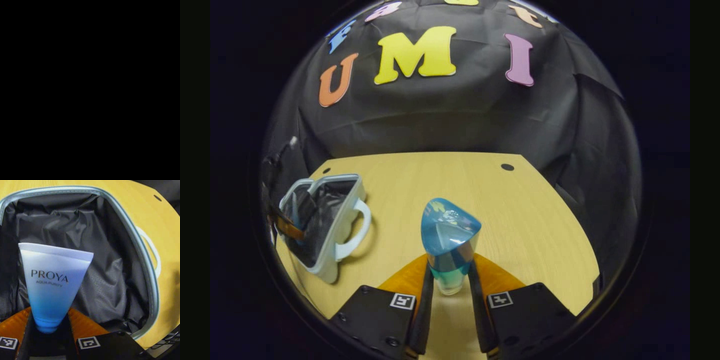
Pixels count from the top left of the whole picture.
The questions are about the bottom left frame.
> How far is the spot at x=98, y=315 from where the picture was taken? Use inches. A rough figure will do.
roughly 8 in
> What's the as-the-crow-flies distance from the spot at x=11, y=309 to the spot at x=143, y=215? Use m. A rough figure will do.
roughly 0.45 m
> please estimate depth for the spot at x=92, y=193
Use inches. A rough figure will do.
roughly 8 in
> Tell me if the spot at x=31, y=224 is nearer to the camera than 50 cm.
yes
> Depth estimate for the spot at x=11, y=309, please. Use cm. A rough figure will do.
roughly 12 cm
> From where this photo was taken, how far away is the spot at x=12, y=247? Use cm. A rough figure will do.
roughly 16 cm
